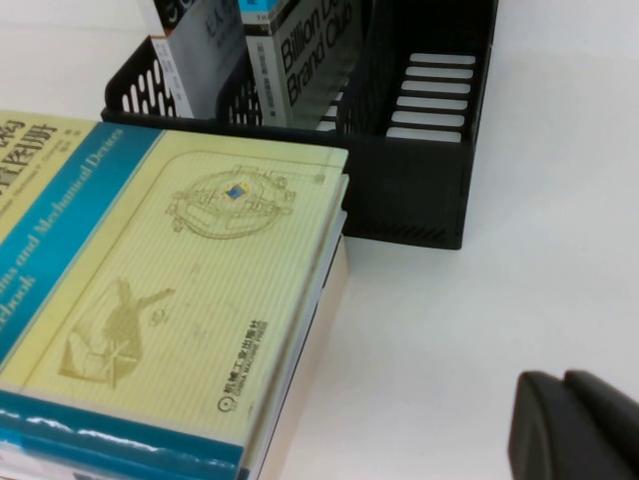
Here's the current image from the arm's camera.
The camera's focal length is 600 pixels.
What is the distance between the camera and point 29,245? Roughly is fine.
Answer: about 30 cm
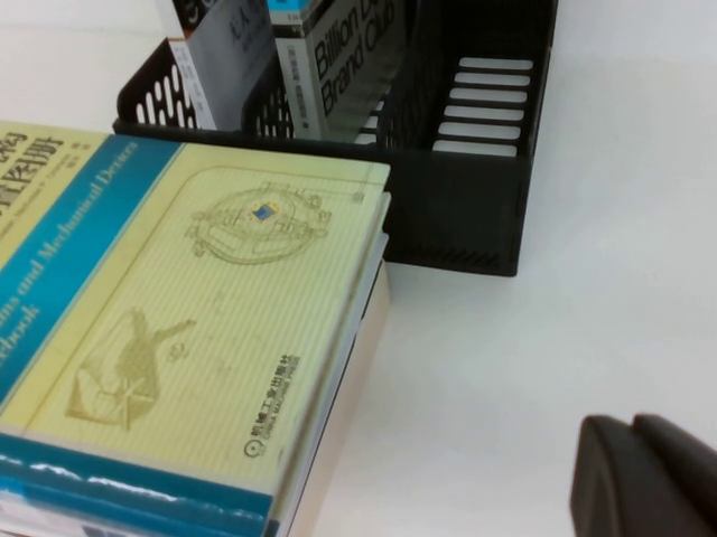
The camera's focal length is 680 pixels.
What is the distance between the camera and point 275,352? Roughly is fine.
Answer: about 26 cm
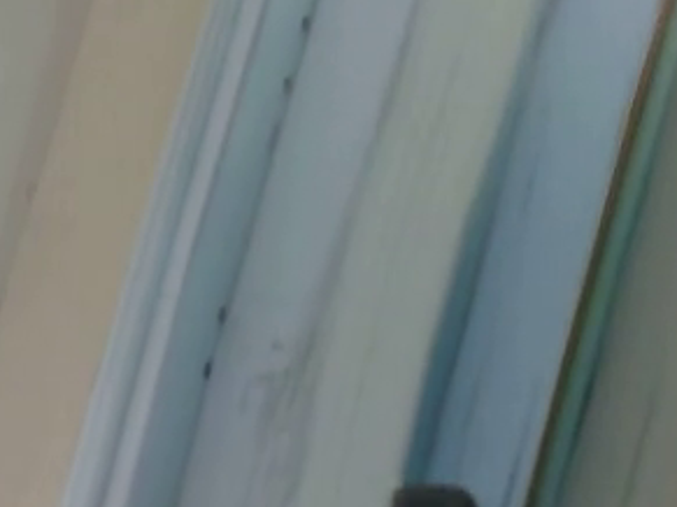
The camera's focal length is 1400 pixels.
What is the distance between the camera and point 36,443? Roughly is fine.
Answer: about 21 cm
